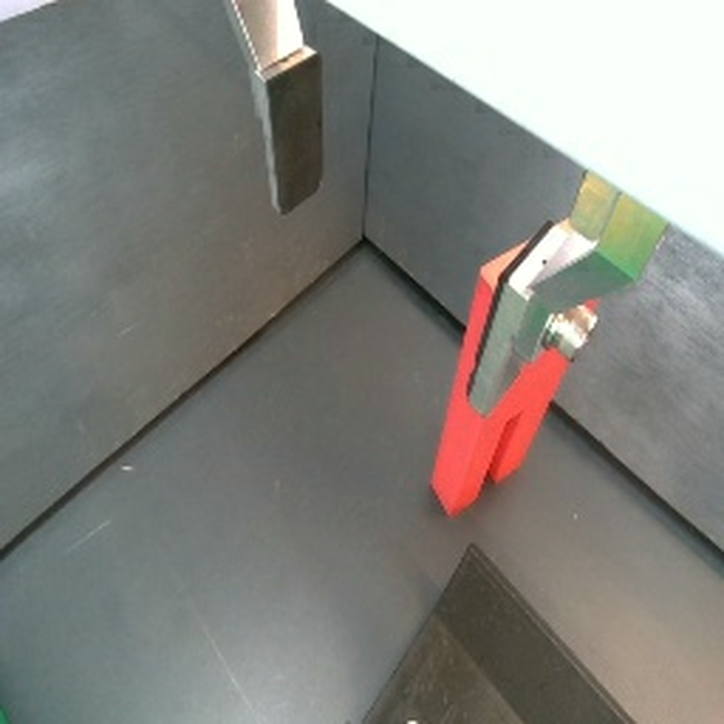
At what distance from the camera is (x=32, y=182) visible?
280 millimetres

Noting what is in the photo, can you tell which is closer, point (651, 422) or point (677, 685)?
point (677, 685)

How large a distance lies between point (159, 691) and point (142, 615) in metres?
0.036

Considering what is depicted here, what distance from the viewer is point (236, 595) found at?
0.273 meters

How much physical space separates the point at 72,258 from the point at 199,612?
0.630ft

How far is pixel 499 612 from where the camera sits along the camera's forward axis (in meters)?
0.240

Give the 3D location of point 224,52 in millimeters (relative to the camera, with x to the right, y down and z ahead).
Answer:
(-99, -181, 339)

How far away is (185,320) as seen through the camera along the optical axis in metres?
0.331

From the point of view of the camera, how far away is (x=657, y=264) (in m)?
0.296

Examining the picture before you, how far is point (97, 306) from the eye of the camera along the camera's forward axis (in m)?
0.301

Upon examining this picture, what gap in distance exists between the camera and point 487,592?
24.3 centimetres

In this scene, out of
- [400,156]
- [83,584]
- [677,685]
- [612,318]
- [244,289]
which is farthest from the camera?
[400,156]

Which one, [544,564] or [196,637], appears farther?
[544,564]

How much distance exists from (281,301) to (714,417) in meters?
0.310

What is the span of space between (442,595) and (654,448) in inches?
6.47

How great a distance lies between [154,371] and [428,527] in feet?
0.693

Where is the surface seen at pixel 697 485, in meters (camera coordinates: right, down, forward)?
(0.220, 0.058, 0.281)

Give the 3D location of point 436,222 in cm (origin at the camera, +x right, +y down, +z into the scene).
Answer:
(7.1, -9.1, 37.6)

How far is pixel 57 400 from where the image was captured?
29.0cm

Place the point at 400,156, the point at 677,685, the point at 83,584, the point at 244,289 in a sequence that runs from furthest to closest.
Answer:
the point at 400,156, the point at 244,289, the point at 83,584, the point at 677,685

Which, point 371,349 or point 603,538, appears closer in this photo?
point 603,538

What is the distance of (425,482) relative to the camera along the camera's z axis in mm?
308

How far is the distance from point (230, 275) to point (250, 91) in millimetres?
111
